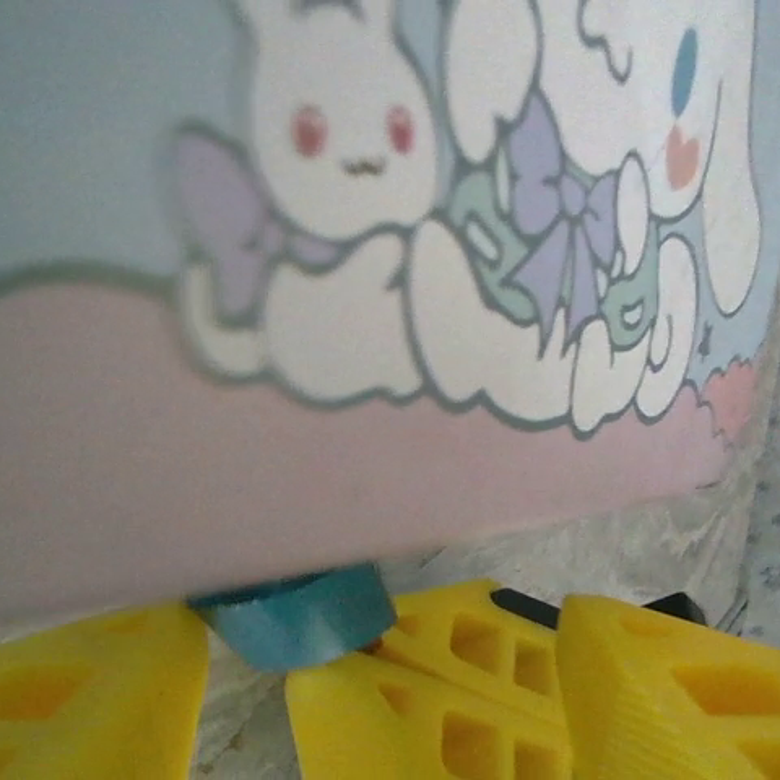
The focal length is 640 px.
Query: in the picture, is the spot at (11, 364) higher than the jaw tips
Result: Yes
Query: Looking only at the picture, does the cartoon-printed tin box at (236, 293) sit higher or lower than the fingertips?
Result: Higher
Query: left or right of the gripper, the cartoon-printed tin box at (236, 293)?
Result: Left
